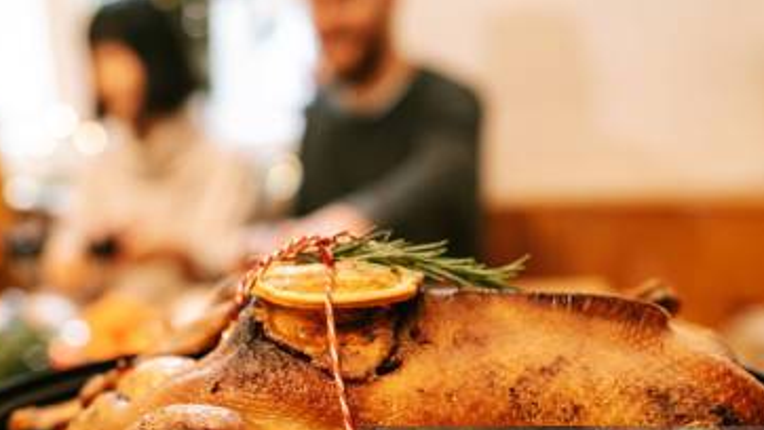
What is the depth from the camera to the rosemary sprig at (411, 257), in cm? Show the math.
Edges: (314, 243), (520, 274)
Physical span across the line of sight ≈ 14.2 cm
Apparent span = √((520 − 314)² + (274 − 243)²) = 208 px
Focal length ≈ 1020 px
Depth = focal length × physical span / apparent span = 1020 × 14.2 / 208 = 69.6 cm
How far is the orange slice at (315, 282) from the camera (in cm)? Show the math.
Edges: (251, 288), (422, 285)
Physical span across the line of sight ≈ 10.4 cm
Apparent span = √((422 − 251)² + (288 − 285)²) = 171 px
Depth = focal length × physical span / apparent span = 1020 × 10.4 / 171 = 62.0 cm
